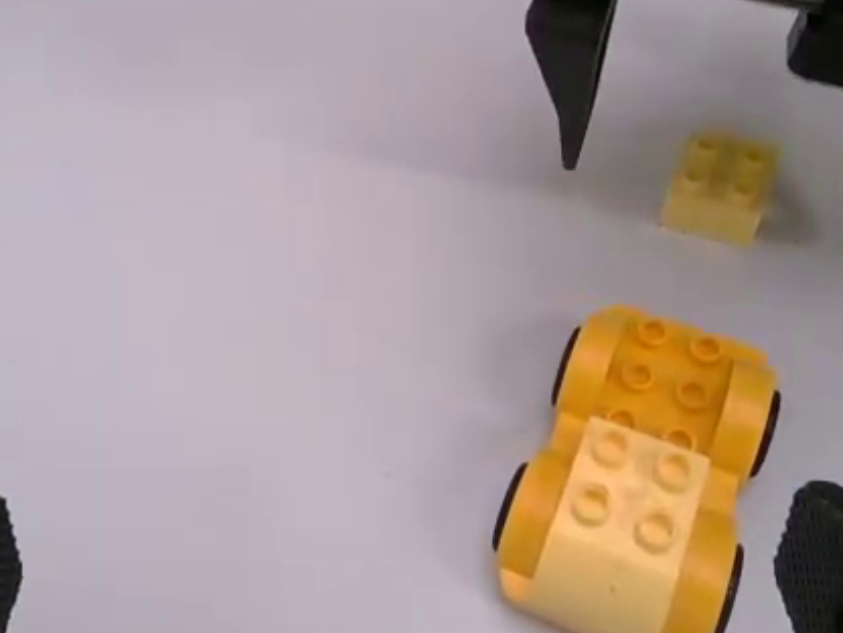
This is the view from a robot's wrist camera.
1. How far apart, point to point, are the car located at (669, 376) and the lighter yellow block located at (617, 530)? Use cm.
Best guess: 5.8 centimeters.
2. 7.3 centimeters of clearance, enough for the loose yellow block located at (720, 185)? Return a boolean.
True
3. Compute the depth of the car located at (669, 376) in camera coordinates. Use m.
Estimated at 0.232 meters.
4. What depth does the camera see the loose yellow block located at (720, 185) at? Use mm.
Approximately 275 millimeters.
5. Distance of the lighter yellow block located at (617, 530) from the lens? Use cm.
The camera is 19.1 centimeters from the lighter yellow block located at (617, 530).
